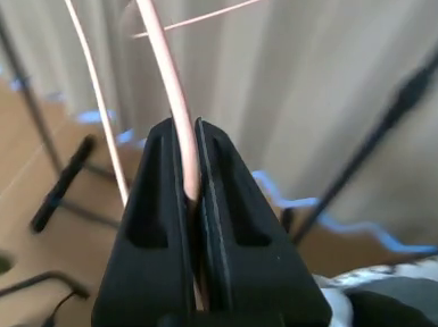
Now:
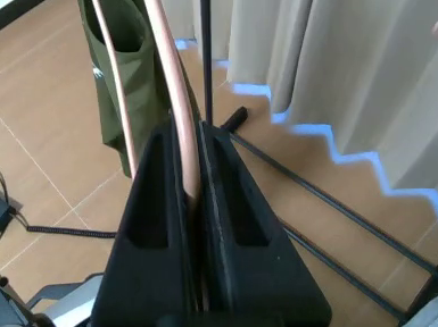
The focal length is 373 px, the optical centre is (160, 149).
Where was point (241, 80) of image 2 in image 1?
[81, 108]
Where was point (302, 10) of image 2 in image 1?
[110, 38]
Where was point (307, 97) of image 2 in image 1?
[141, 113]
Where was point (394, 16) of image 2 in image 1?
[182, 33]
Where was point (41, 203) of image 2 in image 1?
out of view
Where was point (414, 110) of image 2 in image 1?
[224, 108]
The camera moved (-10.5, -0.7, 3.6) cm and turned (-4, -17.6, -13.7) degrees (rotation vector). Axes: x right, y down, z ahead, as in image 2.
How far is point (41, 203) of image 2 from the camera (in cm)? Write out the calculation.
In image 1: out of view, so can't triangulate
Estimated depth ≈ 128.5 cm
